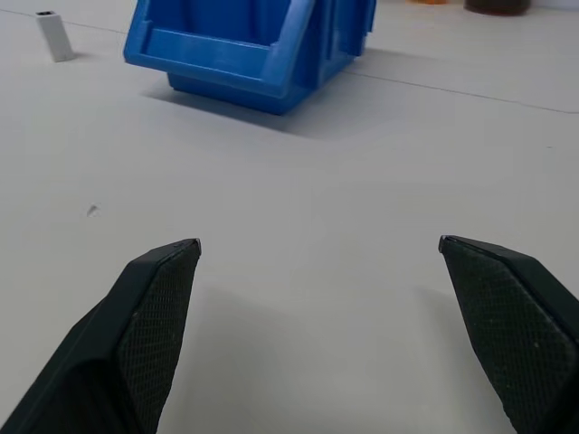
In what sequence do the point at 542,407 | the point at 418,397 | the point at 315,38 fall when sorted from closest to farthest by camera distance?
the point at 542,407
the point at 418,397
the point at 315,38

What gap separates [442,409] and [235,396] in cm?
5.5

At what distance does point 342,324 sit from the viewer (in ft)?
0.38

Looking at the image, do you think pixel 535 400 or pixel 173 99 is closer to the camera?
pixel 535 400

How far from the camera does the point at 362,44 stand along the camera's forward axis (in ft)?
0.92

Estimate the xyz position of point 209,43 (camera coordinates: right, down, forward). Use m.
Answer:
(-0.046, -0.106, 0.212)

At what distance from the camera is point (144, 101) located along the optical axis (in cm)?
25.4

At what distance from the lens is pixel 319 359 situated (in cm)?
10.8

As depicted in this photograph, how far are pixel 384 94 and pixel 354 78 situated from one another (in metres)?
0.04

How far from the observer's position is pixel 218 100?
251 mm

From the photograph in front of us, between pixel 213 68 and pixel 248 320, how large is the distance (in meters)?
0.16

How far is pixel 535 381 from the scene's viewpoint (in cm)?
6.4

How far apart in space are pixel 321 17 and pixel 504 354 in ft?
0.65

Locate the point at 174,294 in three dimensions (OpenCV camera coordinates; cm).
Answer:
(-2.6, 1.7, 8.2)

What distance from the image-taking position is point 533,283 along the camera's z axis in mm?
69

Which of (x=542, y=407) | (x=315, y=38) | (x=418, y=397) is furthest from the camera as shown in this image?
(x=315, y=38)

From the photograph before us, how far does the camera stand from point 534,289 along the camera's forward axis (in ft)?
0.22

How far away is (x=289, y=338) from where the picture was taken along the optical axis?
11.1 cm

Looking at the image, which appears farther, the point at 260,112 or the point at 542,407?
the point at 260,112

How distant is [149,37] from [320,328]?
0.704 feet

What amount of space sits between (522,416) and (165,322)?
0.236ft

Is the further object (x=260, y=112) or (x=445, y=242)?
(x=260, y=112)

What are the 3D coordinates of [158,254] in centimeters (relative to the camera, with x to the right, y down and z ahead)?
(-3.0, 0.8, 8.3)
